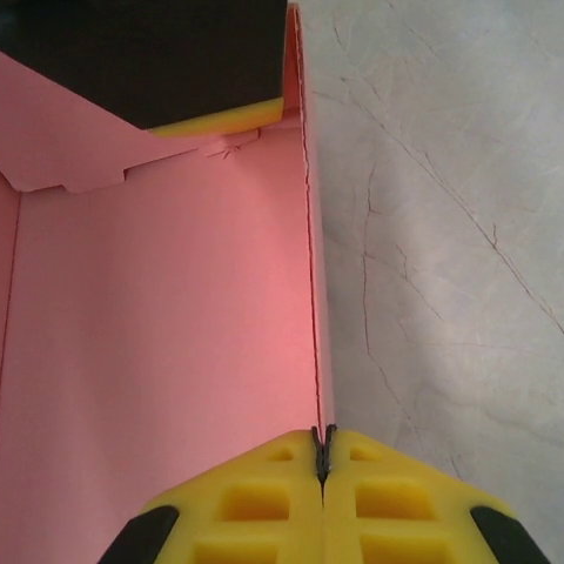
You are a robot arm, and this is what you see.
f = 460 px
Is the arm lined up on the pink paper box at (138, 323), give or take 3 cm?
no

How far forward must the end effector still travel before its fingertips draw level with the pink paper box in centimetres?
approx. 4.7 cm

